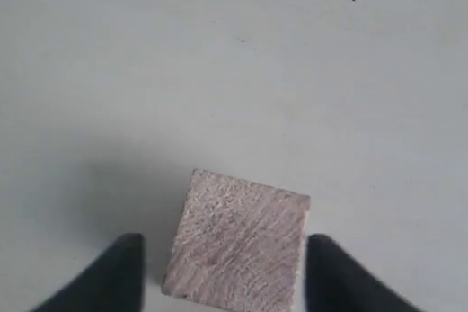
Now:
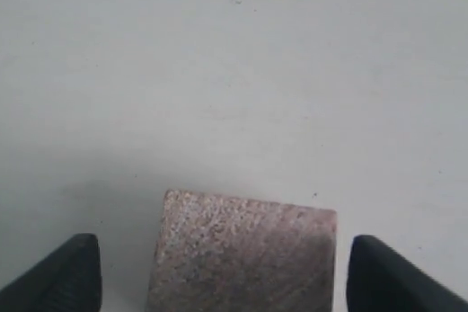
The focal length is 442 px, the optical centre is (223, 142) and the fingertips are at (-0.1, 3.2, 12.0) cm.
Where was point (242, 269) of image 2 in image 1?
[243, 228]
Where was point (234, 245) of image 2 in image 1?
[239, 211]
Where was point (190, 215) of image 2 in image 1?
[210, 188]
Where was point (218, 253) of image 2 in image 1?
[228, 216]
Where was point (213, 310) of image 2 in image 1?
[220, 254]
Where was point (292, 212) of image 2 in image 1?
[281, 194]
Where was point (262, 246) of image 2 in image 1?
[259, 214]
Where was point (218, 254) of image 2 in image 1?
[228, 216]
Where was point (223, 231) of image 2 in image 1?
[232, 201]
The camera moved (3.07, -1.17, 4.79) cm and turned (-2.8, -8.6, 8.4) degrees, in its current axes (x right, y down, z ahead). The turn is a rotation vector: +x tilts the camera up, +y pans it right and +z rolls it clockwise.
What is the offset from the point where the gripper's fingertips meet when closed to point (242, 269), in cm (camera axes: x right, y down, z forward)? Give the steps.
In image 1: (243, 228)
Lens distortion: small
Corrected for the turn = (243, 228) rotated by (2.8, 8.6, -8.4) degrees = (321, 199)
Shift in x = 321 - 242 = 79 px
Pixels from centre = 321 - 223 = 98 px
Depth = (focal length * move right - pixels from centre * move ahead) / shift = (442 * 3.07 - 98 * 4.79) / 79 = (1356.94 - 469.42) / 79 = 887.52 / 79 = 11.2 cm
Right of the camera = (x - centre x) * depth / focal length = (242 - 223) * 11.2 / 442 = 0.5 cm
Down from the camera = (y - centre y) * depth / focal length = (269 - 142) * 11.2 / 442 = 3.2 cm
Offset = (right, down, depth) - fingertips = (0.5, 3.2, 11.2) - (-0.1, 3.2, 12.0) = (0.6, 0.0, -0.8) cm
If I closed now, would that point be between the fingertips? yes
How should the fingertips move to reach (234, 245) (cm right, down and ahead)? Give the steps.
In image 1: (239, 211)
Lens distortion: small
Corrected for the turn = (239, 211) rotated by (2.8, 8.6, -8.4) degrees = (314, 182)
Shift in x = 314 - 234 = 80 px
Pixels from centre = 314 - 223 = 91 px
Depth = (focal length * move right - pixels from centre * move ahead) / shift = (442 * 3.07 - 91 * 4.79) / 80 = (1356.94 - 435.89) / 80 = 921.05 / 80 = 11.5 cm
Right of the camera = (x - centre x) * depth / focal length = (234 - 223) * 11.5 / 442 = 0.3 cm
Down from the camera = (y - centre y) * depth / focal length = (245 - 142) * 11.5 / 442 = 2.7 cm
Offset = (right, down, depth) - fingertips = (0.3, 2.7, 11.5) - (-0.1, 3.2, 12.0) = (0.4, -0.5, -0.5) cm
If I closed now, would that point be between the fingertips? yes
